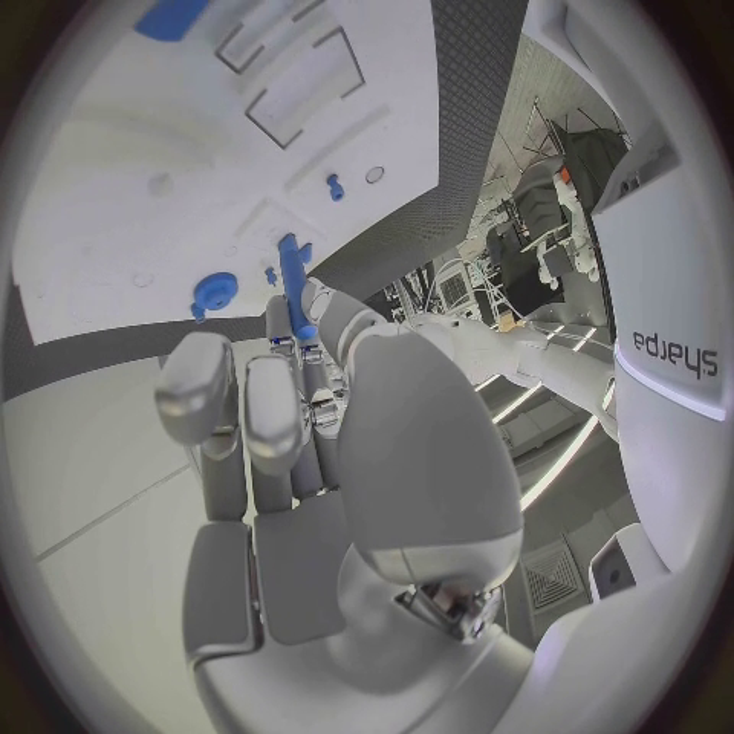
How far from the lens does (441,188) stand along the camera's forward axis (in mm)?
266

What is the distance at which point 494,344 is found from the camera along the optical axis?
372 mm

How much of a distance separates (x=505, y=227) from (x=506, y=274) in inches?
21.91

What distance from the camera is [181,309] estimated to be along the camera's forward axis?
0.22 meters

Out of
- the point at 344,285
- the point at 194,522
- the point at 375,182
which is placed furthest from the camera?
the point at 194,522

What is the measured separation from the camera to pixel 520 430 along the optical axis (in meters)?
2.63

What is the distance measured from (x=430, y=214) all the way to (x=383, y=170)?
19.6cm

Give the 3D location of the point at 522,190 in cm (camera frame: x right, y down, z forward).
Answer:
(114.3, -99.9, 96.1)

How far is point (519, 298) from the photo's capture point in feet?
7.31

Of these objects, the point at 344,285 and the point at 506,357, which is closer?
the point at 506,357

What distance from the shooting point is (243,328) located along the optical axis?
40.6cm

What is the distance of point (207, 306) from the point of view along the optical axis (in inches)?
8.76

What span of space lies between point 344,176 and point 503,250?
255.2cm

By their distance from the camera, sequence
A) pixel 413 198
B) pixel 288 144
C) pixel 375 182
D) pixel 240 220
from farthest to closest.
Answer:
pixel 413 198 > pixel 375 182 > pixel 240 220 > pixel 288 144

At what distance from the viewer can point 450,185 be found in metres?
0.26

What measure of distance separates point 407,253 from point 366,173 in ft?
1.08

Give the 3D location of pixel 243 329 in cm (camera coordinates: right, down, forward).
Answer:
(-26.2, -6.7, 41.4)

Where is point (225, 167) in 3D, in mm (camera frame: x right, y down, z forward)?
(-102, -121, 106)

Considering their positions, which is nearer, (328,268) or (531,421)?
(328,268)

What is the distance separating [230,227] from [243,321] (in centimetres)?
25.0

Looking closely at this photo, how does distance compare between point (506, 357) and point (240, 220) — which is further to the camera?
point (506, 357)

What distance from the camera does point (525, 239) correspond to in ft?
5.32
